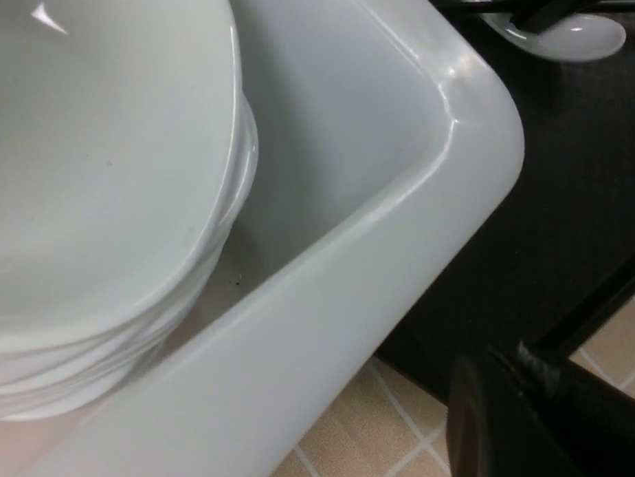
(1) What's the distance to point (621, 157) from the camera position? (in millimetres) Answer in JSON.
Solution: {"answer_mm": 353}
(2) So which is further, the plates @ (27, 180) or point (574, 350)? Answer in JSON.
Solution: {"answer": "point (574, 350)"}
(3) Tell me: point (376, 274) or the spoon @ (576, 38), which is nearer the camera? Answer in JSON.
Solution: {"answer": "point (376, 274)"}
